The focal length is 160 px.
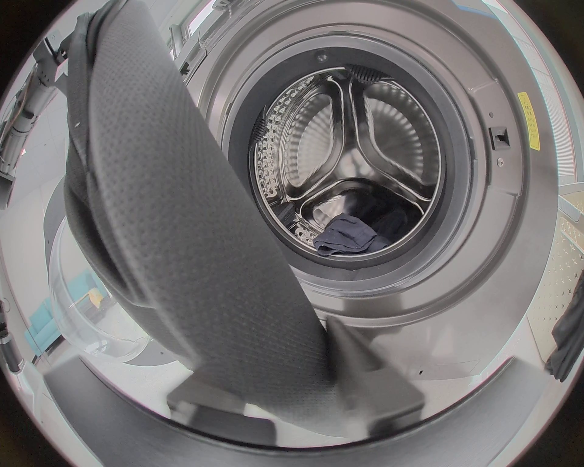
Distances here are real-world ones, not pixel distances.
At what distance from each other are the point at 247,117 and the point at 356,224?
0.882 feet

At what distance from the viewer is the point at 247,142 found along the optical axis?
23.2 cm

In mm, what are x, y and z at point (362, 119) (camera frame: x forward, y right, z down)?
(323, 175, -283)

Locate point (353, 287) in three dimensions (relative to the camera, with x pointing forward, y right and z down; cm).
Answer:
(20.4, 8.5, 7.7)

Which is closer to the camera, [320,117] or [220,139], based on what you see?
[220,139]

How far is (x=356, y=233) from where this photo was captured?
0.29 metres

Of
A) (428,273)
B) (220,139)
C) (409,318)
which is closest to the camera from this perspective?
(428,273)

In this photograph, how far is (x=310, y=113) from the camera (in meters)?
0.39

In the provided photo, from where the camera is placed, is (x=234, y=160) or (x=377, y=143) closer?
(x=234, y=160)

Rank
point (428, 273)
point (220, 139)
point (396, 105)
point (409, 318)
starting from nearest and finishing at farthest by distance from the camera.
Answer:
point (428, 273), point (409, 318), point (220, 139), point (396, 105)

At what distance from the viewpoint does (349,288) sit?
207 mm

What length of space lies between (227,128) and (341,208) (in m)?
0.38

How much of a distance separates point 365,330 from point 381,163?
372mm

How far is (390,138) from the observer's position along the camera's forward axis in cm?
31.9

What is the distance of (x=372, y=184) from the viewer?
0.38 meters

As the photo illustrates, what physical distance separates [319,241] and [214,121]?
28.1cm

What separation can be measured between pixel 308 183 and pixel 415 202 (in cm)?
31.6

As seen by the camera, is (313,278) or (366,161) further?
(366,161)

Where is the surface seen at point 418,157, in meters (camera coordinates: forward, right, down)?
(0.312, 0.318, -0.192)

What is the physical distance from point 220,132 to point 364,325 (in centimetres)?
37.4

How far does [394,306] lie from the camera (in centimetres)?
18.0

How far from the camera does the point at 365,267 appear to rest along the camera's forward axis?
0.22 m

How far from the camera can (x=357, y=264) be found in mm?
238
